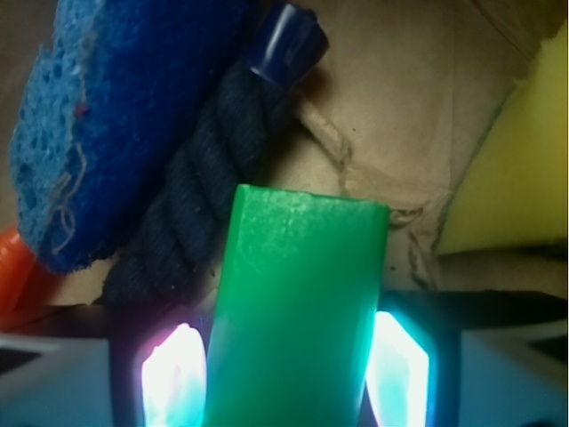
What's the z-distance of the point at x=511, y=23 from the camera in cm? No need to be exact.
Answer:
approx. 6 centimeters
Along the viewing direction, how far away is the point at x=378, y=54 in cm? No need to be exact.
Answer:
approx. 6 centimeters
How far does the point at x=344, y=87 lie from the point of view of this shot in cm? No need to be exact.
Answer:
approx. 6 centimeters
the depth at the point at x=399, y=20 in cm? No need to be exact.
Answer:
approx. 6 centimeters
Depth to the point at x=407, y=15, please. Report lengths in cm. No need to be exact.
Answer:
approx. 6 centimeters
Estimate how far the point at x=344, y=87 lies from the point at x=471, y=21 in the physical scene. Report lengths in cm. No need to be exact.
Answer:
approx. 3 centimeters
